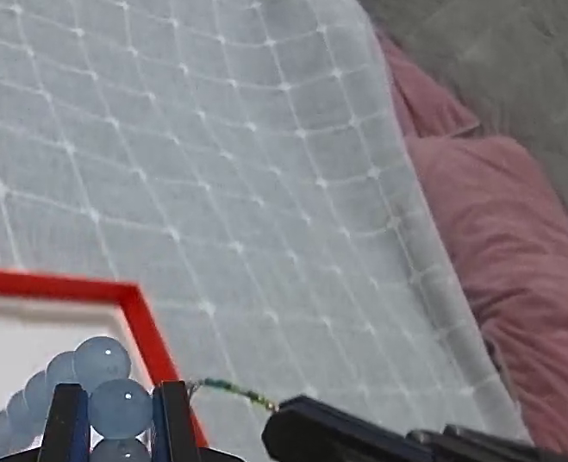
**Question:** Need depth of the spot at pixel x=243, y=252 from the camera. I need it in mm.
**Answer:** I'd say 519 millimeters.

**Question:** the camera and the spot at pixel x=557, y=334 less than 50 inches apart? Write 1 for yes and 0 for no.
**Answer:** 1

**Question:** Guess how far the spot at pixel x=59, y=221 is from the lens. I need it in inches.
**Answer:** Its depth is about 15.0 inches.

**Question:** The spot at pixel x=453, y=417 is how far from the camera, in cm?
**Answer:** 58.3 centimeters from the camera.

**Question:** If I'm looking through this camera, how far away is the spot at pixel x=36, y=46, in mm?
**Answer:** Close to 533 millimeters.

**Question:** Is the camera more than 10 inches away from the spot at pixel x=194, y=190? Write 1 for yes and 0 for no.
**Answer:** 1

